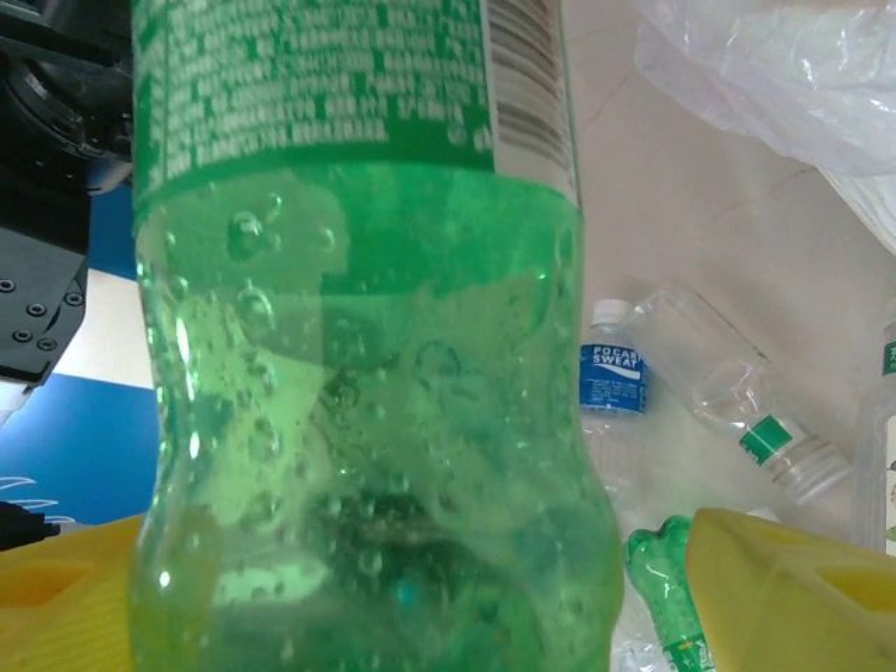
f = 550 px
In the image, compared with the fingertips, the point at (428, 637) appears lower.
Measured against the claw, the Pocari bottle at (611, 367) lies right.
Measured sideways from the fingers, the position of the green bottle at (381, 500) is 0.8 centimeters to the left.
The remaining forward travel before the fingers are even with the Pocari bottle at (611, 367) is 28.6 centimeters.
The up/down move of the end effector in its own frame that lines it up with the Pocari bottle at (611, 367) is 13.1 centimeters down.
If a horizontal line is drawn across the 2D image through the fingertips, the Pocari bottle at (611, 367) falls above it.
